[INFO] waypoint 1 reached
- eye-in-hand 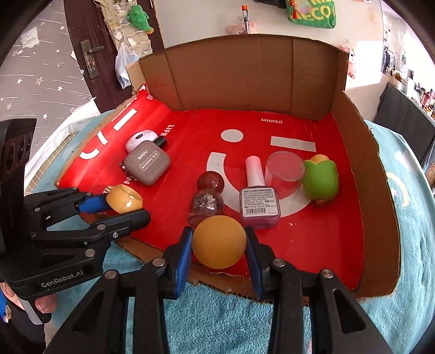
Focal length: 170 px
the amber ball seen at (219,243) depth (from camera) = 10.3 centimeters.
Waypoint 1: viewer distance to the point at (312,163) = 13.8 centimeters.
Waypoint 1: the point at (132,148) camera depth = 21.9 centimeters.
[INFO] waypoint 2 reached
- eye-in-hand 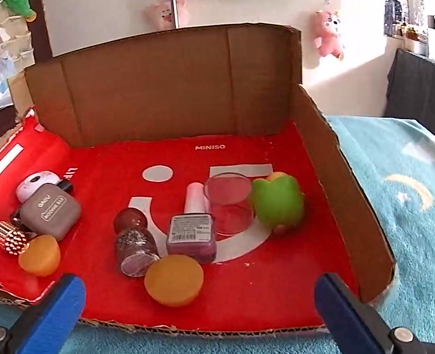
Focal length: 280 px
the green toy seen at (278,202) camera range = 20.1 centimeters.
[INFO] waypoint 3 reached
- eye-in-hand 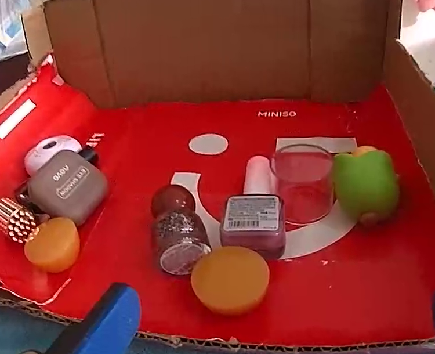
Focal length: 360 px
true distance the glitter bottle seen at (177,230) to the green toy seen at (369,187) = 10.7 centimeters.
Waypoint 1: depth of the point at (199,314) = 10.9 centimeters.
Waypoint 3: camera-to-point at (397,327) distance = 14.1 centimeters.
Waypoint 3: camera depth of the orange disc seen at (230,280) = 16.3 centimeters.
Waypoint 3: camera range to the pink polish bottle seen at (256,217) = 19.1 centimeters.
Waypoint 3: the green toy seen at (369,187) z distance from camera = 18.5 centimeters.
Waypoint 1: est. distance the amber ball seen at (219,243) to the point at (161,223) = 8.3 centimeters.
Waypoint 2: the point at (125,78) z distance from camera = 31.5 centimeters.
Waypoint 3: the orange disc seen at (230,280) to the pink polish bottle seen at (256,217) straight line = 4.2 centimeters.
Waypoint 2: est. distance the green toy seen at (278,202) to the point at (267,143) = 14.7 centimeters.
